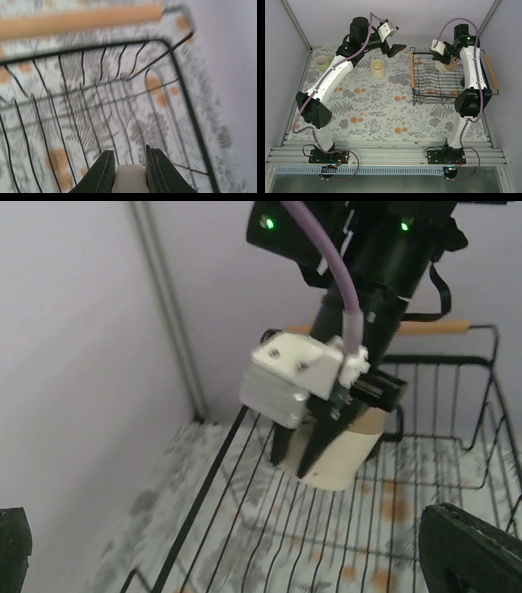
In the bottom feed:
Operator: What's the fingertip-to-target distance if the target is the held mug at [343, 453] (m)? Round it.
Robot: Around 0.26 metres.
